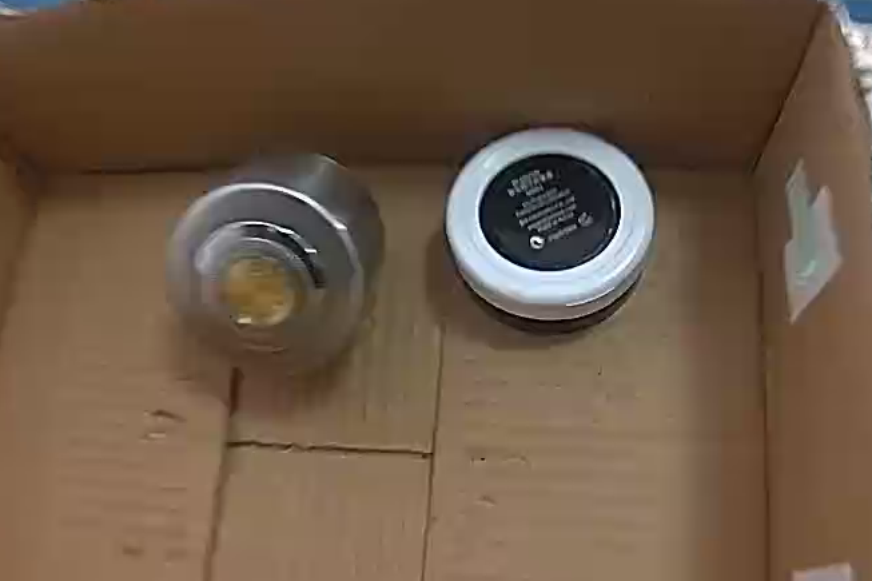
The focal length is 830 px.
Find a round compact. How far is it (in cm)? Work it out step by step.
Location: (548, 214)
Opposite edges: (446, 227), (653, 227)
Apparent size = 653 - 446 = 207 px
Real size: about 6.8 cm
Distance = focal length * real size / apparent size = 830 * 6.8 / 207 = 27.3 cm
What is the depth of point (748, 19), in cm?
21.7
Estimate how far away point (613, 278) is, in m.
0.261
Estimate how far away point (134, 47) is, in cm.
23.6
